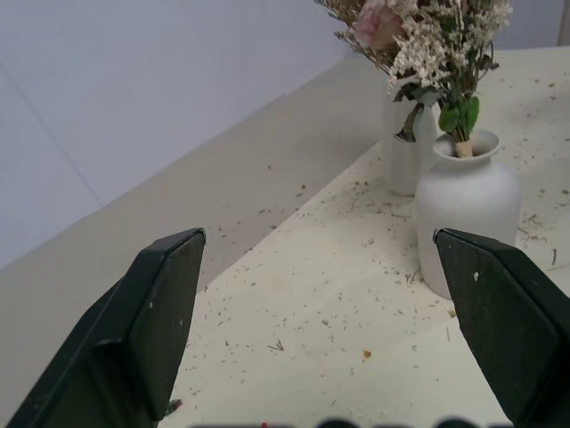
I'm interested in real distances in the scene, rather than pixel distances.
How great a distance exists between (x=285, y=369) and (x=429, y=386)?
0.373ft

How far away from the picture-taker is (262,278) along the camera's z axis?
392 mm

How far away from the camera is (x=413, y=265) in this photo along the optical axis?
1.136 ft

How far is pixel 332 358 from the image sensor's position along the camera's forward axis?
293mm

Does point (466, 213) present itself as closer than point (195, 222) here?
Yes

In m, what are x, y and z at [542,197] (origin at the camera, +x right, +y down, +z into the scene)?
(0.273, -0.021, 0.369)

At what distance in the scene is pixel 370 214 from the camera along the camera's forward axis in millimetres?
429

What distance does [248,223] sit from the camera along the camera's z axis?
0.485m

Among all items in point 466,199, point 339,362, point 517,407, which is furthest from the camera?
point 339,362

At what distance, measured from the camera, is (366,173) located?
0.501 meters

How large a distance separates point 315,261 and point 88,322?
0.336 metres

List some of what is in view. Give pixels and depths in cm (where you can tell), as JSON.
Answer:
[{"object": "pale table", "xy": [266, 195], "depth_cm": 52.9}, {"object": "squat rounded matte white vase", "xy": [465, 214], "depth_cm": 24.6}, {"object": "taller slim white vase", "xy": [403, 148]}]

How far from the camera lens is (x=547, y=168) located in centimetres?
40.3

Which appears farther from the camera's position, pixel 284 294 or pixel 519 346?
pixel 284 294

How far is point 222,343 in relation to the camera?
336 millimetres

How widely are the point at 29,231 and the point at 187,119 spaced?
0.345m

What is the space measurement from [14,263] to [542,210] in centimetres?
75.5

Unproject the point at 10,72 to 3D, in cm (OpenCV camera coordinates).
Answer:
(-40.3, -21.1, 50.7)
